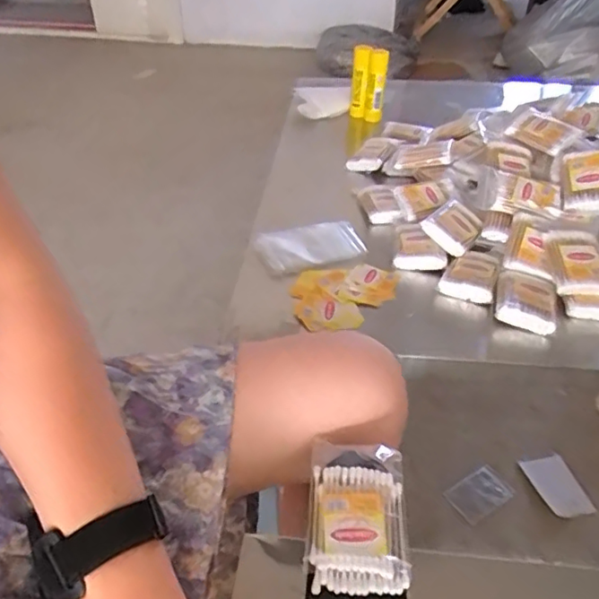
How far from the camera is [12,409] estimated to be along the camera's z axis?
29.2 cm

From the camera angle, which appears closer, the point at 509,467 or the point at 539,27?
the point at 509,467

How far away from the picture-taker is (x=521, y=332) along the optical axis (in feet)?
1.769

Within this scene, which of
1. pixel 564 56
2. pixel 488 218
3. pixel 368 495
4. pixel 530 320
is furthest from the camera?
pixel 564 56

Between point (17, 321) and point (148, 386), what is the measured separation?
4.52 inches

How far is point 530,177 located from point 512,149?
2.22 inches

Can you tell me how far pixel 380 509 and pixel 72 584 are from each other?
0.190 meters

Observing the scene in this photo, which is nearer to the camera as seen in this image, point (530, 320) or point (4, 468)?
point (4, 468)

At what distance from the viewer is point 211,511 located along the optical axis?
0.358 meters

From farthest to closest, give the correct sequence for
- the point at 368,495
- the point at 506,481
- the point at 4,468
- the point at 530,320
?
the point at 506,481 > the point at 530,320 > the point at 368,495 > the point at 4,468

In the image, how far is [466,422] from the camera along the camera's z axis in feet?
3.435

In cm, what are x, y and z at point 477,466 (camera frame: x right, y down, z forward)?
(30.4, 28.6, 96.0)

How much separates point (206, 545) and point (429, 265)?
0.384 m

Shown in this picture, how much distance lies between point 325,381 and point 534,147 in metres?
0.437

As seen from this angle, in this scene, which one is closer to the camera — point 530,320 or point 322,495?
point 322,495

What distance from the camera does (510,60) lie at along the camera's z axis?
240.0 cm

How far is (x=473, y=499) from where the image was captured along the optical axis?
90.4cm

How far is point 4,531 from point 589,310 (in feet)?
1.718

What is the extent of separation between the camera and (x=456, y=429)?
1.035 metres

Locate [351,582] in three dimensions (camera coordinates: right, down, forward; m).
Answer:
(0.031, 0.169, 0.335)

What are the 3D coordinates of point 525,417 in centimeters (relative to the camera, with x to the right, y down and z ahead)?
(42.0, 21.9, 104.6)

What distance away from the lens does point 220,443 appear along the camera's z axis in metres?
0.380

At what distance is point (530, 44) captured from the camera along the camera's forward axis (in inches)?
88.46
